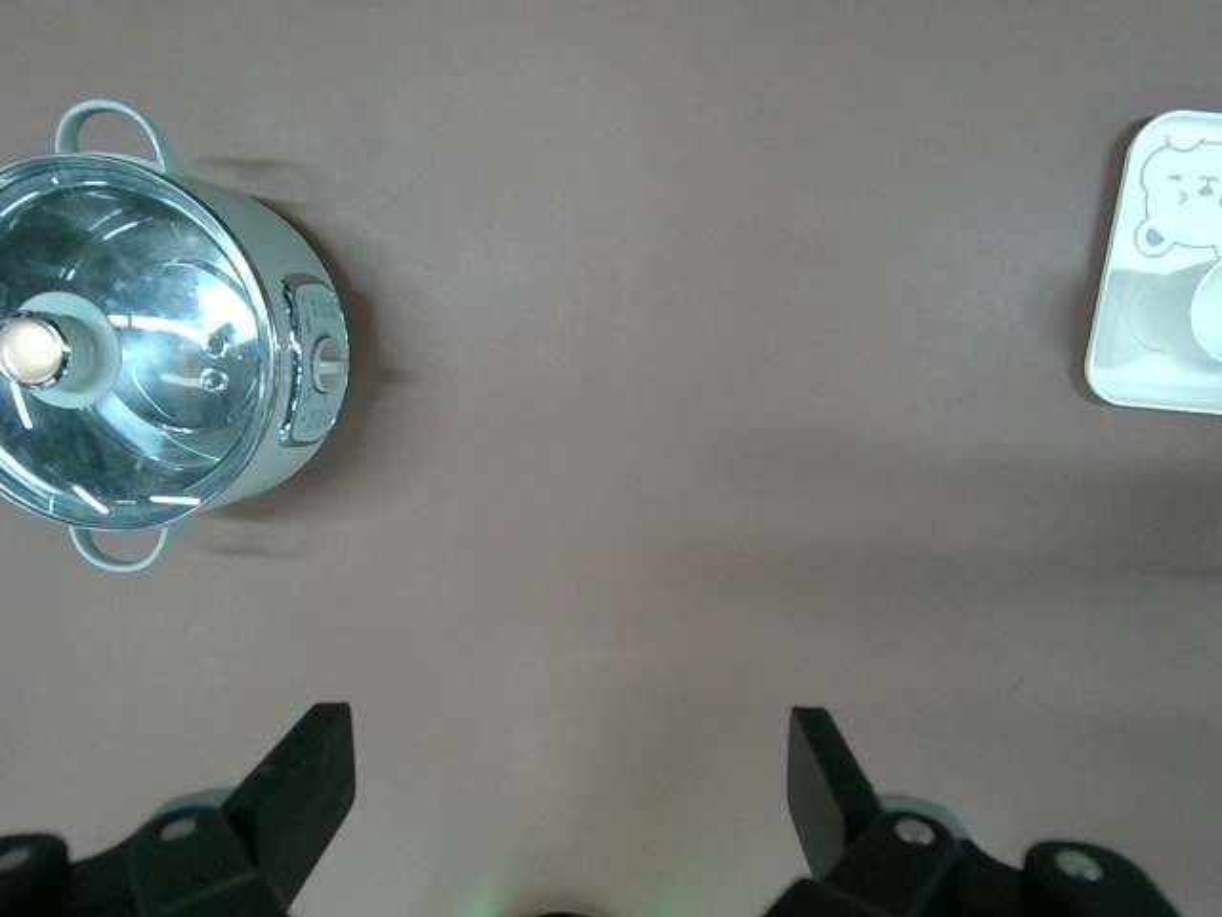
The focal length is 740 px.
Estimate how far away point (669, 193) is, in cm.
57.9
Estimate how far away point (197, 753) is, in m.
0.671
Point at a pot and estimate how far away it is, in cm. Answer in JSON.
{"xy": [176, 335], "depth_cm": 56.2}
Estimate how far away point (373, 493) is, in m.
0.626
